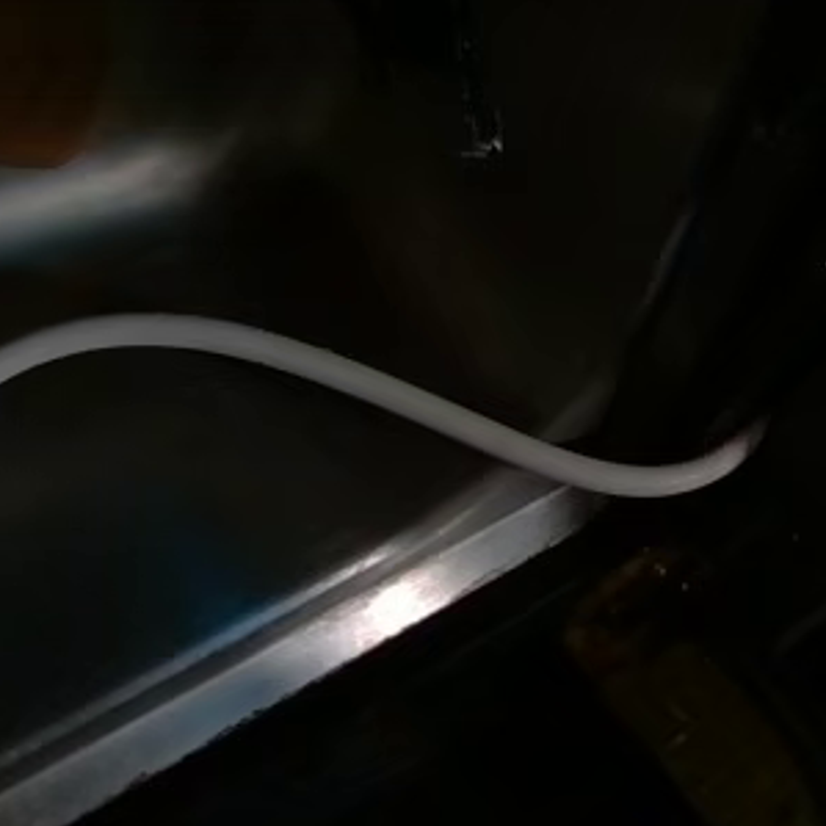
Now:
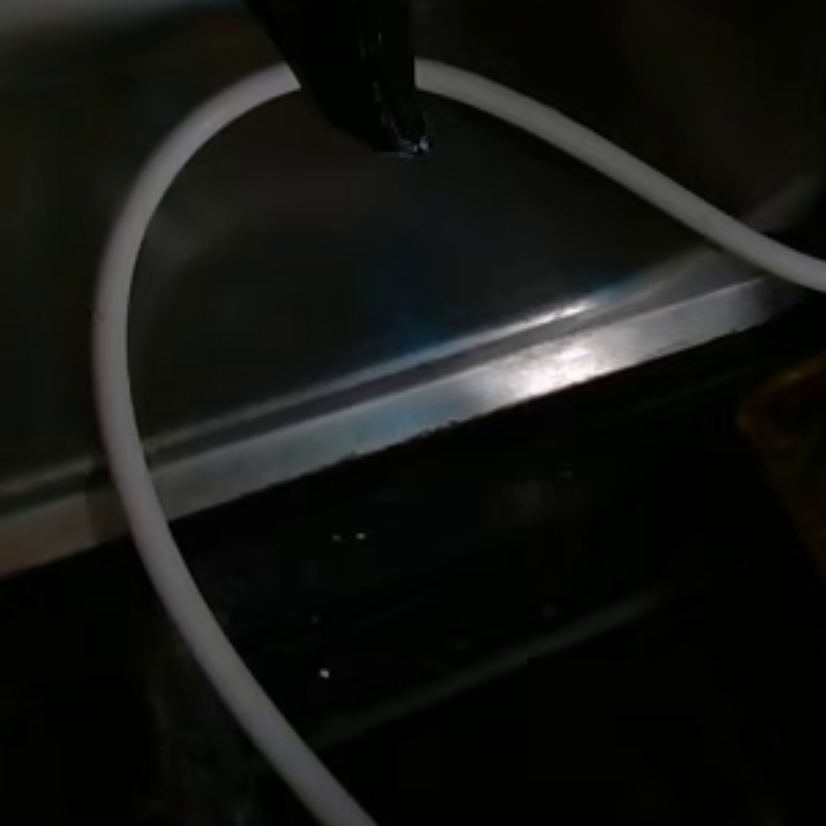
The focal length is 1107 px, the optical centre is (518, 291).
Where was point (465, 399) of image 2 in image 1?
[268, 682]
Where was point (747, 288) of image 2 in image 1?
[554, 498]
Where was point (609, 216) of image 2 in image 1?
[399, 450]
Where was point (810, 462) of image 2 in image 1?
[647, 671]
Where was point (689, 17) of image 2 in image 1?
[453, 235]
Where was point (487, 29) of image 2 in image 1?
[244, 268]
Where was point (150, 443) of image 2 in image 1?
out of view
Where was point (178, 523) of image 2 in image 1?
out of view
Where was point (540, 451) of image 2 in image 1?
[360, 720]
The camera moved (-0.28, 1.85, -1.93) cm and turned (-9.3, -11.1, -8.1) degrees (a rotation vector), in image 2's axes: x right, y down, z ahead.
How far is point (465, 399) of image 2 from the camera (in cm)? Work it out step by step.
In image 1: (268, 682)
Lens distortion: small
Without the rotation = (268, 682) rotated by (9.3, 11.1, 8.1) degrees = (455, 460)
Parallax in y = 460 - 399 = 61 px
Pixels from centre = 460 - 291 = 169 px
Depth = (focal length * move down - pixels from centre * move ahead) / parallax = (1107 * 1.85 - 169 * (-1.93)) / 61 = (2047.95 - (-326.17)) / 61 = 2374.12 / 61 = 38.9 cm
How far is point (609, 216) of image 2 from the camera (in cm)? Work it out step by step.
In image 1: (399, 450)
Lens distortion: small
Without the rotation = (399, 450) rotated by (9.3, 11.1, 8.1) degrees = (606, 266)
Parallax in y = 266 - 216 = 50 px
Pixels from centre = 266 - 291 = -25 px
Depth = (focal length * move down - pixels from centre * move ahead) / parallax = (1107 * 1.85 - (-25) * (-1.93)) / 50 = (2047.95 - 48.25) / 50 = 1999.7 / 50 = 40.0 cm
